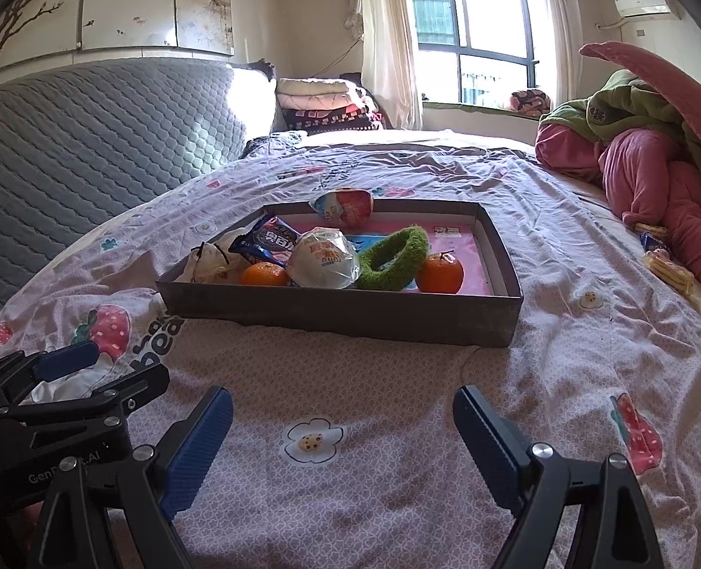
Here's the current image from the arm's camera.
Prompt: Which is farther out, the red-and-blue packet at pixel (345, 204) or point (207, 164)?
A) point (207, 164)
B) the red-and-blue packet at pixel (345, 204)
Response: A) point (207, 164)

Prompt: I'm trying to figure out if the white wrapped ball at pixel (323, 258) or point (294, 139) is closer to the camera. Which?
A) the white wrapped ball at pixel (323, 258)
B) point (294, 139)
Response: A) the white wrapped ball at pixel (323, 258)

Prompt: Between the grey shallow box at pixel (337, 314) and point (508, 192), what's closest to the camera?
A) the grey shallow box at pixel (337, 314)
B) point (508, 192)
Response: A) the grey shallow box at pixel (337, 314)

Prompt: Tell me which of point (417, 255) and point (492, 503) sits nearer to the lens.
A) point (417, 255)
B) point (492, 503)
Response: B) point (492, 503)

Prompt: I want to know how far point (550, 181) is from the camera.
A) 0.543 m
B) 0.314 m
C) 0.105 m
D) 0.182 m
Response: A) 0.543 m

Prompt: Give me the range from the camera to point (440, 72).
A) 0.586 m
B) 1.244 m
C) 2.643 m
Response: C) 2.643 m

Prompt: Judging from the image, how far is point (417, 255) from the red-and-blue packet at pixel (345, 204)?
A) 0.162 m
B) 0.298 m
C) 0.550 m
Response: A) 0.162 m

